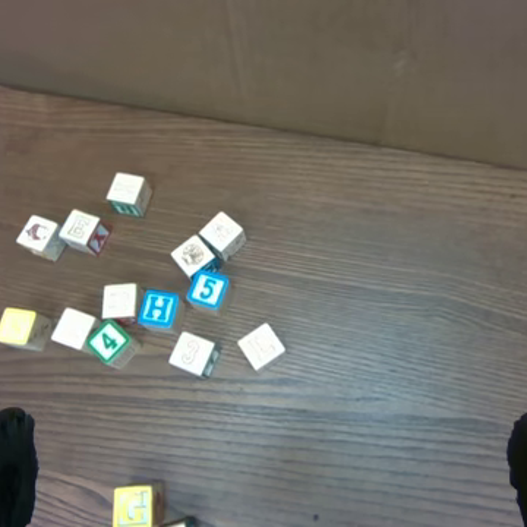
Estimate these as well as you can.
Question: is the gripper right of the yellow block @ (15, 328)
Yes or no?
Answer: Yes.

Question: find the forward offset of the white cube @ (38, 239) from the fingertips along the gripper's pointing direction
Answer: About 34.5 cm.

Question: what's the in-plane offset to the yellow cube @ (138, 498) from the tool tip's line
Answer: Left by 11.1 cm / down by 24.4 cm.

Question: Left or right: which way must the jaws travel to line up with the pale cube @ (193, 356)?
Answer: Left.

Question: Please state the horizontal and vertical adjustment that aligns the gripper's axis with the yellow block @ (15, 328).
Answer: Left by 23.8 cm / down by 15.6 cm.

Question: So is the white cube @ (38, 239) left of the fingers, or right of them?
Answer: Left.

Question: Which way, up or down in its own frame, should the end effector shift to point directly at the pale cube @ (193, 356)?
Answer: Down.

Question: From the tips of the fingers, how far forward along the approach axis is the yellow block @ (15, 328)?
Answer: About 28.1 cm.

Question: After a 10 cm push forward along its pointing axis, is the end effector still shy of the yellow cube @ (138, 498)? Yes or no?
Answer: Yes.

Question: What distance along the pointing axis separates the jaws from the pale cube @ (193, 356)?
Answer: About 25.9 cm.

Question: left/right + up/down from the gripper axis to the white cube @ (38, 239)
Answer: Left by 23.4 cm / down by 9.7 cm.

